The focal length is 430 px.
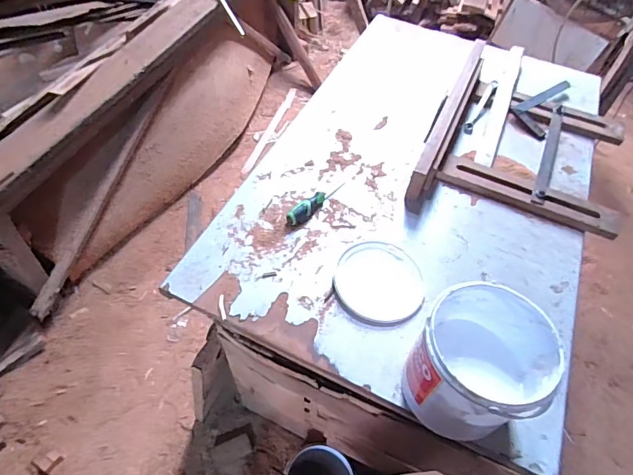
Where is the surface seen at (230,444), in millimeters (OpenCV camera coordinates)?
(-257, 615, 1264)

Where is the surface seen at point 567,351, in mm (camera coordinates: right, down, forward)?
(459, 208, 798)

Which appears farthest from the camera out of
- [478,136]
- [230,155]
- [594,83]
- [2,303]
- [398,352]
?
[230,155]

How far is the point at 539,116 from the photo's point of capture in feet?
3.75

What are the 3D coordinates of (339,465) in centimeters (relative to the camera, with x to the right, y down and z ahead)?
(6.0, 59.4, 111.7)

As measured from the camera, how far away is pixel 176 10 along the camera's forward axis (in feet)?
4.76

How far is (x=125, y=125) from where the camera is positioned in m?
1.39

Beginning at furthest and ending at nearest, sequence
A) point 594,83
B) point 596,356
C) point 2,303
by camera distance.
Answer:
point 596,356 > point 2,303 > point 594,83

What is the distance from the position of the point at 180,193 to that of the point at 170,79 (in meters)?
0.48

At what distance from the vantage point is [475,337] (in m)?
0.69

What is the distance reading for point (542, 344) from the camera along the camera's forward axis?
0.62 meters

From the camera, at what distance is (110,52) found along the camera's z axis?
51.98 inches

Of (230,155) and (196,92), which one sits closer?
(196,92)

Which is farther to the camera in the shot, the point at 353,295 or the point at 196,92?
the point at 196,92

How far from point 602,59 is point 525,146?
985 millimetres

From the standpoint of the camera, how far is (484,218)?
96.1 centimetres

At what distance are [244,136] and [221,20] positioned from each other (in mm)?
620

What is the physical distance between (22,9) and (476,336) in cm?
143.3

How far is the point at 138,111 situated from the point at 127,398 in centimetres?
94.8

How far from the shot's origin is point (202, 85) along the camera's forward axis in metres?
1.67

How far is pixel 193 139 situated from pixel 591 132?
1362 mm

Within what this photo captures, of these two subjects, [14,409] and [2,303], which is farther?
[2,303]

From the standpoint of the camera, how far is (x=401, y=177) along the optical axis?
3.269ft
